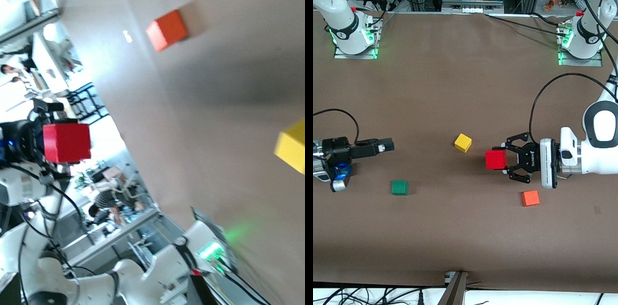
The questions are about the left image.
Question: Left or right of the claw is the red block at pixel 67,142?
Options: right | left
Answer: left

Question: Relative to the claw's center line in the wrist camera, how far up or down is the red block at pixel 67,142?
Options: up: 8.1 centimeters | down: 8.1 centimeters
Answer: up: 8.1 centimeters

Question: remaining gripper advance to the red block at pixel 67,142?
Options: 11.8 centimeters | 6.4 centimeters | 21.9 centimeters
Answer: 21.9 centimeters

